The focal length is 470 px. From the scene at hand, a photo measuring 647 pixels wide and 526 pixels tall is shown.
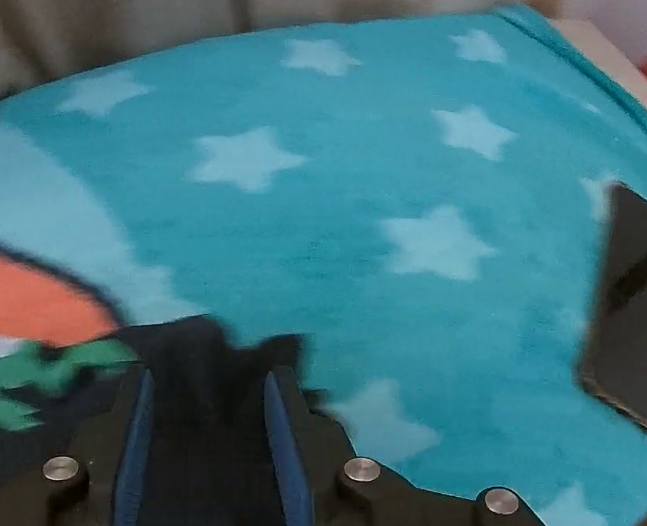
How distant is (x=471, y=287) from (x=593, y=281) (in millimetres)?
89

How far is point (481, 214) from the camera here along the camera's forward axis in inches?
10.37

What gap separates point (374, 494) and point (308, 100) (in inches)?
10.39

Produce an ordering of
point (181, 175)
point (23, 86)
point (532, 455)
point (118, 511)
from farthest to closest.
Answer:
1. point (23, 86)
2. point (181, 175)
3. point (532, 455)
4. point (118, 511)

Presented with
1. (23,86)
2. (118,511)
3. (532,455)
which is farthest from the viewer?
(23,86)

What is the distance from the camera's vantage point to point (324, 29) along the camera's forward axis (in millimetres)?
341

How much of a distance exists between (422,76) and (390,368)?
8.53 inches

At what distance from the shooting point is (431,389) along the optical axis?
20.8 centimetres

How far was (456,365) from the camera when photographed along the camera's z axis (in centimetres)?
21.5

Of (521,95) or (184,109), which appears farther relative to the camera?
(521,95)

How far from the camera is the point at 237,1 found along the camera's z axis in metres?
0.333

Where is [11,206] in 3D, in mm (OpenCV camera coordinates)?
(-181, -34, 232)

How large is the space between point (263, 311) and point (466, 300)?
0.336 feet

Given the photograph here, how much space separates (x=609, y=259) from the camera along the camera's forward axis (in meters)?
0.260

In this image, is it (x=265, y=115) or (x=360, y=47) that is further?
(x=360, y=47)

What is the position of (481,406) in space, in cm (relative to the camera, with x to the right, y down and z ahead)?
(7.7, 6.5, 20.7)

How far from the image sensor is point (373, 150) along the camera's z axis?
11.02 inches

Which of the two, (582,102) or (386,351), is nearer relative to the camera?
(386,351)

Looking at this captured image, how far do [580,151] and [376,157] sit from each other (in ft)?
0.546

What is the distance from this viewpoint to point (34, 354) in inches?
6.94

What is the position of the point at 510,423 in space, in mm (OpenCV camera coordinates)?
(92, 74, 204)

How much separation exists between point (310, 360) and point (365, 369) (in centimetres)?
2.5

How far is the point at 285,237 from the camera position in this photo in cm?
24.2
